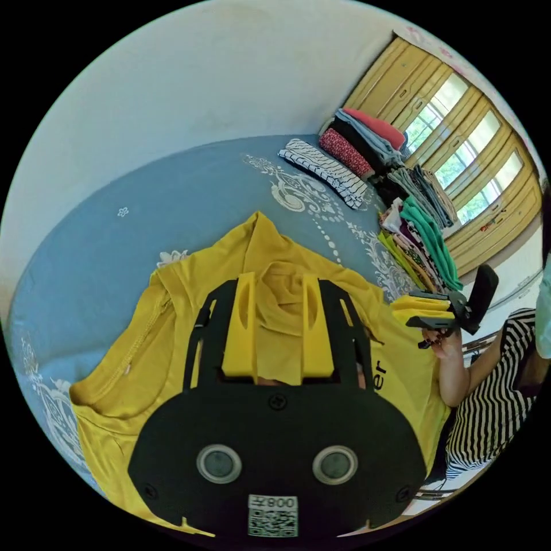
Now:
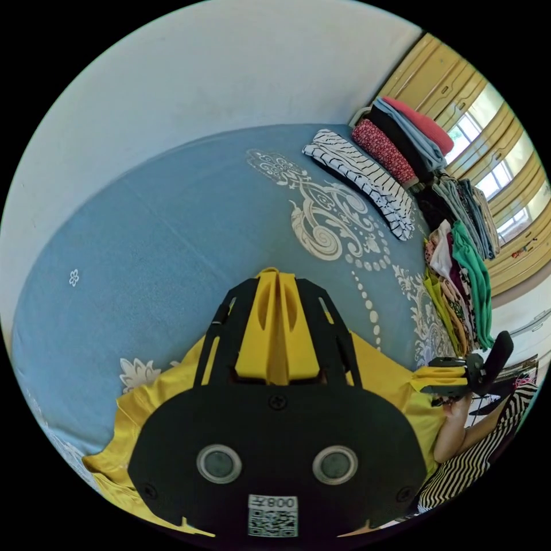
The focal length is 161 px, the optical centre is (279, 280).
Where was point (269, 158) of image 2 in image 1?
[255, 158]
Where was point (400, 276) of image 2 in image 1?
[354, 229]
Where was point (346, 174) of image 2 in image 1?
[308, 167]
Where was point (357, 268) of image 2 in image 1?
[316, 218]
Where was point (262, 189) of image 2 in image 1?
[252, 174]
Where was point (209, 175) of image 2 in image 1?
[218, 166]
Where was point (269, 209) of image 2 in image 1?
[257, 184]
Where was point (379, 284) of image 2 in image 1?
[335, 229]
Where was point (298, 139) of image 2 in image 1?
[275, 146]
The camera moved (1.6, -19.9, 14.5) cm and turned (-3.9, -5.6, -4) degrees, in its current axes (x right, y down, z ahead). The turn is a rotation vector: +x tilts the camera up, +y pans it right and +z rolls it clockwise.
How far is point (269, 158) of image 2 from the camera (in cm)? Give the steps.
Same point in image 1: (255, 158)
Lens distortion: too large to triangulate
Estimated depth ≈ 36.0 cm
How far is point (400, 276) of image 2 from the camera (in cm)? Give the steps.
Same point in image 1: (354, 229)
Lens distortion: too large to triangulate
Estimated depth ≈ 36.9 cm
